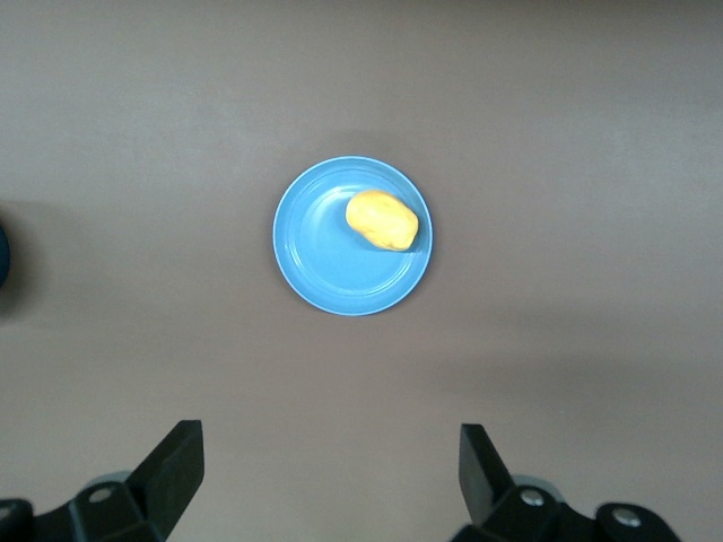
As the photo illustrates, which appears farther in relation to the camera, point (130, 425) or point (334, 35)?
point (130, 425)

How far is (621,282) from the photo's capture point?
1.843 feet

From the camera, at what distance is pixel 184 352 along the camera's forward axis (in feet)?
1.990

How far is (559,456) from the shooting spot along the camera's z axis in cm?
59.6

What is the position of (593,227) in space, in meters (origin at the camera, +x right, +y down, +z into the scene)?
(0.293, -0.058, 0.555)

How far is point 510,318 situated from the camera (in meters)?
0.576

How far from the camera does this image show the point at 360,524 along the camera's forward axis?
2.054 ft

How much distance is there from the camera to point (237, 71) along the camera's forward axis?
0.553 metres

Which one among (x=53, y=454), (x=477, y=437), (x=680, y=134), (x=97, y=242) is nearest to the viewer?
(x=477, y=437)

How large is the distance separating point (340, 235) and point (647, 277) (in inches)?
15.75

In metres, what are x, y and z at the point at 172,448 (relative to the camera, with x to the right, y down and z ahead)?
(-0.057, 0.052, 0.128)

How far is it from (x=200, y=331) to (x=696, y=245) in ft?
2.167

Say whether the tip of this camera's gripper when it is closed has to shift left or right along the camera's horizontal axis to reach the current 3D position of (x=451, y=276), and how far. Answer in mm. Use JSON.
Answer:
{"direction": "right", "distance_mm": 124}

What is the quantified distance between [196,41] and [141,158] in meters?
0.166

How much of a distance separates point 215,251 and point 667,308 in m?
0.599

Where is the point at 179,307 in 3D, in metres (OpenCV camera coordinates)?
(-0.254, 0.048, 0.598)

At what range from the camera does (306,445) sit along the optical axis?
0.615 m

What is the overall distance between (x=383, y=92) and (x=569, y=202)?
0.274 meters

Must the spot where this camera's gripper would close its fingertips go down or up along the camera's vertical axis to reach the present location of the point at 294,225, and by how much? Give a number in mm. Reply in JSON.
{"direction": "up", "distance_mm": 121}

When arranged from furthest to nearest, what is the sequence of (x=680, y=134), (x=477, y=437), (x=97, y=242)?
(x=97, y=242) > (x=680, y=134) > (x=477, y=437)

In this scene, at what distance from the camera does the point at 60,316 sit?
0.609 metres

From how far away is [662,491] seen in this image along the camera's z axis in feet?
1.948

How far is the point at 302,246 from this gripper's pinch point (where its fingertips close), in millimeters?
418

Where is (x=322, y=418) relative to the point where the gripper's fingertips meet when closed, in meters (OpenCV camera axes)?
(-0.047, 0.143, 0.444)

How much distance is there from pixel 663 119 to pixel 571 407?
0.385 metres

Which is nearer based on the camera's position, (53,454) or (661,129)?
(661,129)
